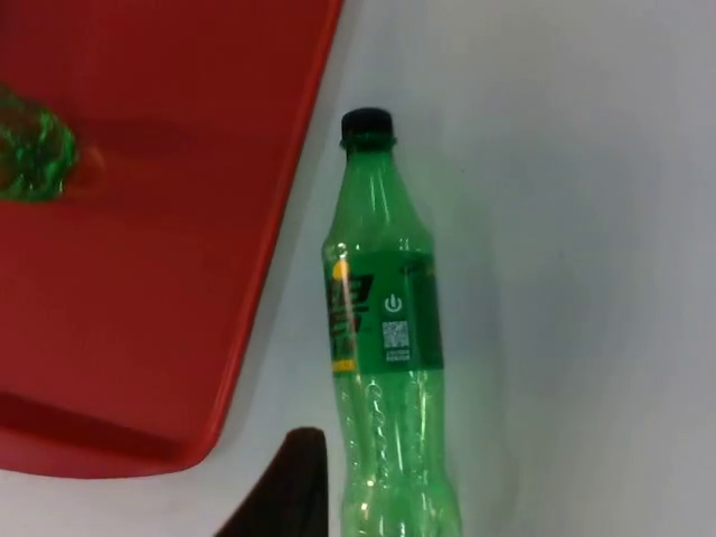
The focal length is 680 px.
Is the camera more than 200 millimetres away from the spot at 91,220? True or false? True.
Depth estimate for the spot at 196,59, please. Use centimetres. Approximately 43.0 centimetres.
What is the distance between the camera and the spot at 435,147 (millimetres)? Approximately 410 millimetres.
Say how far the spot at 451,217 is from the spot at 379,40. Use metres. Approximately 0.121 metres.
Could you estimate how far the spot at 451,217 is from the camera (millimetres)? Approximately 402 millimetres.
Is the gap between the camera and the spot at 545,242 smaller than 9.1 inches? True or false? False.
